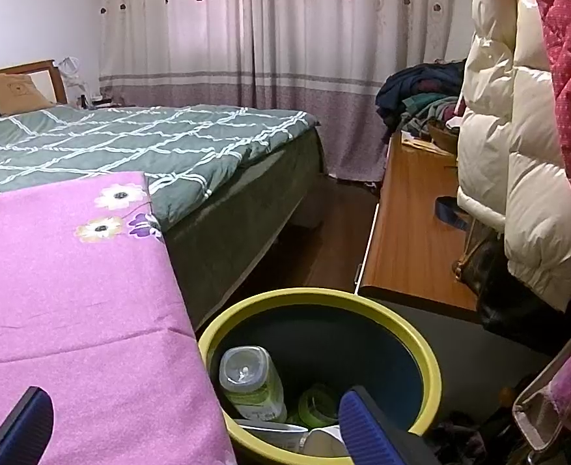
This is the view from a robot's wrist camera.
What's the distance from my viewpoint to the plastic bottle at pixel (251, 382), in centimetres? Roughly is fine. About 36 centimetres
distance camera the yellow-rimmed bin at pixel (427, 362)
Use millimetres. About 355 millimetres
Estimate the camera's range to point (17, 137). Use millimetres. About 1917 millimetres
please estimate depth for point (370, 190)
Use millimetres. About 2933 millimetres
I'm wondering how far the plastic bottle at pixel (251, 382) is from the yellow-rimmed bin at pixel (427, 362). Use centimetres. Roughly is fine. About 17 centimetres
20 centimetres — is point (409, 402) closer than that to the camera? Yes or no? No
